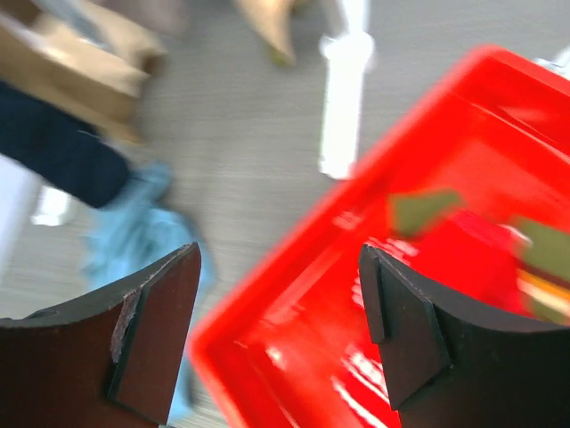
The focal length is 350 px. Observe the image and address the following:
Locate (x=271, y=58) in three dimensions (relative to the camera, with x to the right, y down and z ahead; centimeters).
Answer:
(-2.4, -24.2, 54.3)

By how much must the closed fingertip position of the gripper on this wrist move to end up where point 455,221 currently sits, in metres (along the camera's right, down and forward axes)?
(0.161, -0.010, 0.174)

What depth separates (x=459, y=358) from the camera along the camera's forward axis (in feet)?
0.225

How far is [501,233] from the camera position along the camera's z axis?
12.39 inches

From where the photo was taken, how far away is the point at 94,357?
0.228 ft

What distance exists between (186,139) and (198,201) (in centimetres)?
11.3

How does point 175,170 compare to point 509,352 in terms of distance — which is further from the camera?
point 175,170

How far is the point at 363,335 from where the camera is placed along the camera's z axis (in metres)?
0.370

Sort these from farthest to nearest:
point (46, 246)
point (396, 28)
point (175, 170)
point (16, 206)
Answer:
point (16, 206)
point (46, 246)
point (175, 170)
point (396, 28)

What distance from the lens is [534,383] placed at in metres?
0.052

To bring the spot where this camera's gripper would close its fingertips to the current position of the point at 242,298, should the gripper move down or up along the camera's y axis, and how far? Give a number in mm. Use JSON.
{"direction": "down", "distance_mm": 69}

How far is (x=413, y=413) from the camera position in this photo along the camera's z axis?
9.3 centimetres

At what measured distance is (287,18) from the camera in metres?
0.555

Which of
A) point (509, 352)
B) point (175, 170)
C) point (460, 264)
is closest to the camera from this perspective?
point (509, 352)

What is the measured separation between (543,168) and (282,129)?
0.313m

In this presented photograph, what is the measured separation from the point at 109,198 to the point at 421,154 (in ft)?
1.316

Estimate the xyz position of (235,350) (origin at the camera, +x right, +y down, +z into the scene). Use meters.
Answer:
(-0.057, 0.154, 0.391)

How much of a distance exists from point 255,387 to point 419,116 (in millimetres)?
327

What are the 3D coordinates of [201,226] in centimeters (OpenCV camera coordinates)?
(-11.9, 1.9, 49.2)

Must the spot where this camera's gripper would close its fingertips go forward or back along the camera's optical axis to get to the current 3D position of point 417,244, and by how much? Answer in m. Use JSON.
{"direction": "forward", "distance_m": 0.199}

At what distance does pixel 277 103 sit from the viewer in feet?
1.677

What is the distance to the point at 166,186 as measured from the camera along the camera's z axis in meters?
0.537

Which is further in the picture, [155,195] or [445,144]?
[155,195]

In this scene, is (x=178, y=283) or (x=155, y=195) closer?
(x=178, y=283)

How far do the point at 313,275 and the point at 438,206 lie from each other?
0.157 metres

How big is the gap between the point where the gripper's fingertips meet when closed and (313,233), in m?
0.208

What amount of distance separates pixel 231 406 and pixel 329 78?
0.422 m
